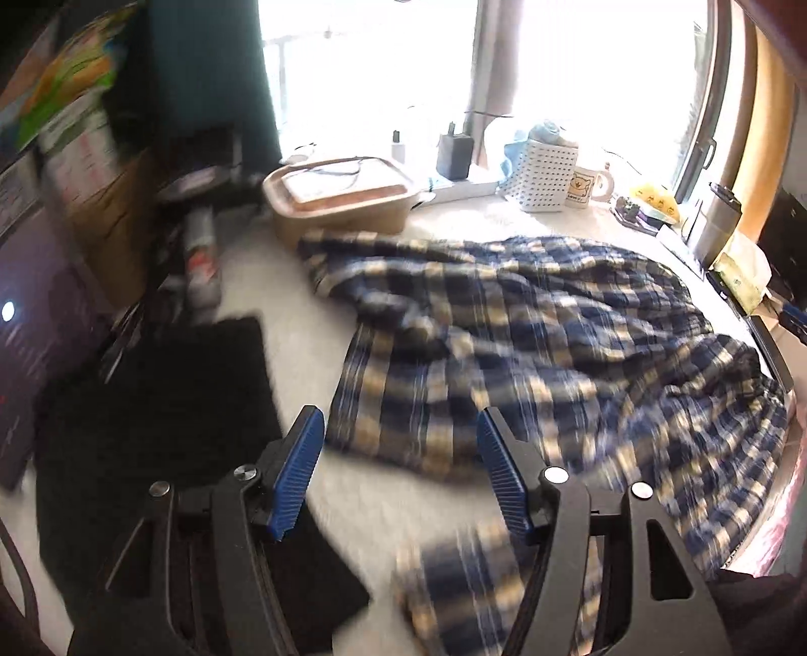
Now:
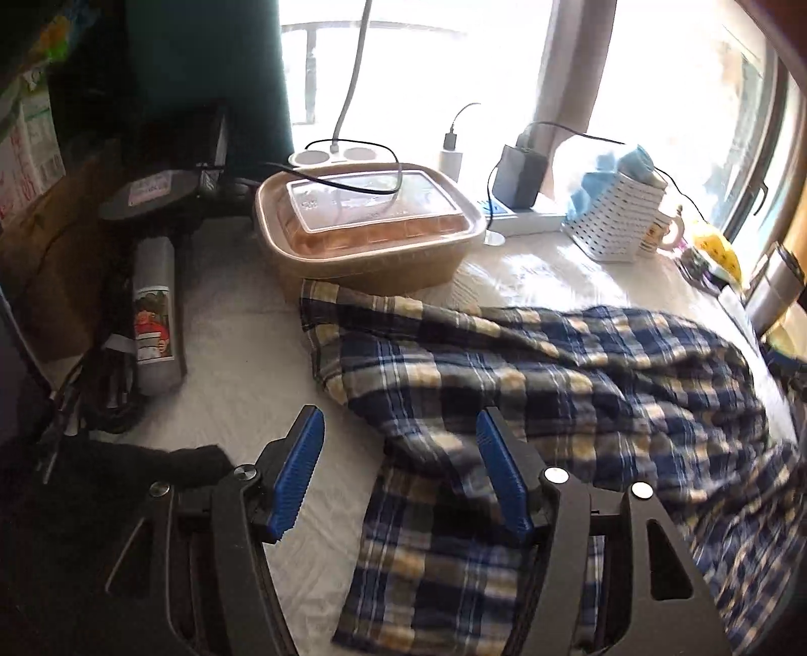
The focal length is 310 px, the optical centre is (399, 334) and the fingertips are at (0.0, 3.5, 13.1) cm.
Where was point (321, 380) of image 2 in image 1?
[314, 285]
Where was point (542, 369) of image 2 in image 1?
[457, 266]
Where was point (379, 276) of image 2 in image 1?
[348, 223]
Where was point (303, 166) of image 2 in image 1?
[292, 164]
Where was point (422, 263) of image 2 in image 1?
[376, 216]
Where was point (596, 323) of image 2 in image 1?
[513, 247]
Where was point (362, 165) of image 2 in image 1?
[333, 160]
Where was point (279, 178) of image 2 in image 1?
[278, 173]
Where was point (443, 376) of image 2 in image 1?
[386, 270]
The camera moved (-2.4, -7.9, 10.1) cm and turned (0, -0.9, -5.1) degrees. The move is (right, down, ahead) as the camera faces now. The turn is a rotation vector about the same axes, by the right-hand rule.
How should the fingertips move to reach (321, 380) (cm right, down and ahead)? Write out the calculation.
In image 1: (314, 285)
Lens distortion: small
With the camera's turn undone = (314, 285) rotated by (0, 0.9, 5.1) degrees = (324, 278)
Disparity in y = 278 − 380 = -102 px
Pixels from centre = 278 − 334 = -56 px
Depth = (focal length × move down − pixels from centre × move ahead) ÷ disparity = (310 × (-7.9) − (-56) × 10.1) ÷ (-102) = (-2449 − (-565.6)) ÷ (-102) = -1883.4 ÷ (-102) = 18.5 cm
Right of the camera ≈ -4.8 cm
Down from the camera ≈ 2.8 cm
Offset = (right, down, depth) − fingertips = (-4.8, 2.8, 18.5) − (0.0, 3.5, 13.1) = (-4.8, -0.7, 5.4) cm
Would the fingertips close on that exact spot? no
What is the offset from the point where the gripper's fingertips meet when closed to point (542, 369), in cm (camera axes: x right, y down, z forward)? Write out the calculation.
In image 1: (457, 266)
Lens distortion: small
With the camera's turn undone = (457, 266) rotated by (0, 0.9, 5.1) degrees = (468, 271)
Disparity in y = 271 − 369 = -98 px
Pixels from centre = 271 − 334 = -63 px
Depth = (focal length × move down − pixels from centre × move ahead) ÷ disparity = (310 × (-7.9) − (-63) × 10.1) ÷ (-98) = (-2449 − (-636.3)) ÷ (-98) = -1812.7 ÷ (-98) = 18.5 cm
Right of the camera ≈ 9.3 cm
Down from the camera ≈ 2.3 cm
Offset = (right, down, depth) − fingertips = (9.3, 2.3, 18.5) − (0.0, 3.5, 13.1) = (9.3, -1.2, 5.4) cm
Would the fingertips close on that exact spot? no
